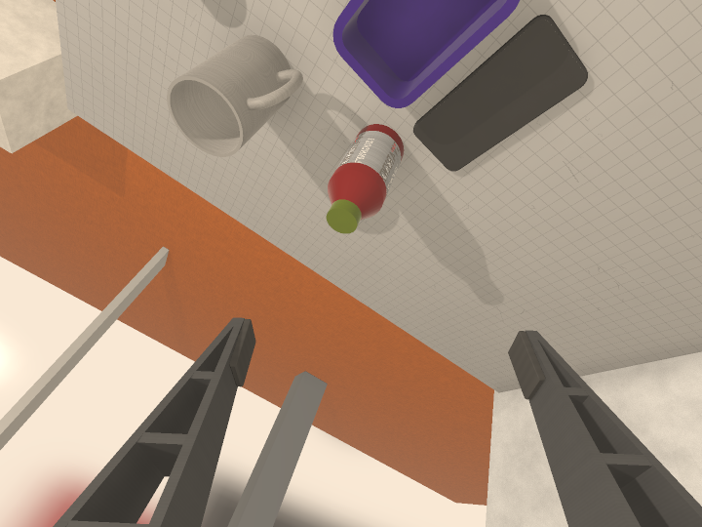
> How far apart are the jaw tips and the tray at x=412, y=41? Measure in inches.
approx. 12 in
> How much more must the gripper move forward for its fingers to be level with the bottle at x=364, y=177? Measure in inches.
approx. 9 in
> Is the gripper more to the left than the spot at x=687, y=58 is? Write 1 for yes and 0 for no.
1
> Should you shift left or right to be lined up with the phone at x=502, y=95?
right
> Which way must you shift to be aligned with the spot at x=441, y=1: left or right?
right
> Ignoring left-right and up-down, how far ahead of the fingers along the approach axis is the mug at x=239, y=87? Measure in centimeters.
approx. 26 cm
